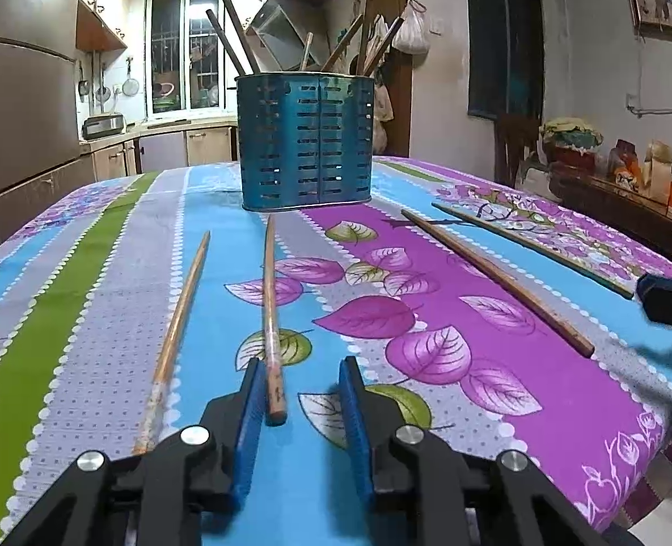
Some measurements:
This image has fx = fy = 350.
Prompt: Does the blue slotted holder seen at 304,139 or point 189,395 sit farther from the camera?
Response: the blue slotted holder seen at 304,139

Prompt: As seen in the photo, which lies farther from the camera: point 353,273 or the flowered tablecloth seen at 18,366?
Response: point 353,273

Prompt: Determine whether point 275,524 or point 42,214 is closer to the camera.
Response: point 275,524

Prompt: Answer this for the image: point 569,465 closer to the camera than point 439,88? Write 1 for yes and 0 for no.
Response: 1

